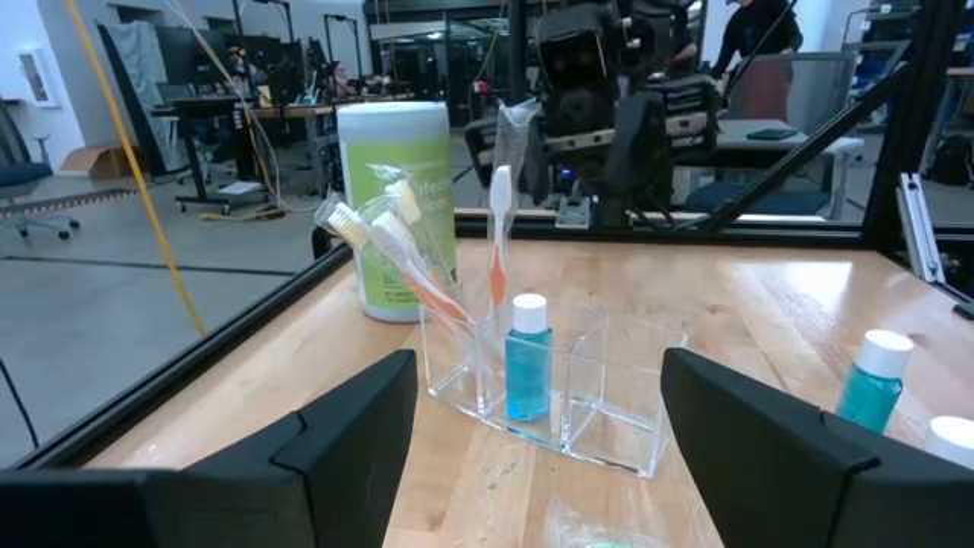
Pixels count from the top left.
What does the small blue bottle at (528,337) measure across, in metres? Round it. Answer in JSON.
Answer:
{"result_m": 0.03}
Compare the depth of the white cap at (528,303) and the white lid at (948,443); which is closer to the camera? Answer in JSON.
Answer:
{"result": "white lid"}
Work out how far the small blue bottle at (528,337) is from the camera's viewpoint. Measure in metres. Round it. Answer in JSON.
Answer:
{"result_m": 0.32}
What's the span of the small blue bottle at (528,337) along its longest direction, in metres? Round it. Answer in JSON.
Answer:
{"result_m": 0.09}
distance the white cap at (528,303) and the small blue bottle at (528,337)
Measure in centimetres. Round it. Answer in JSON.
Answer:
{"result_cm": 2}
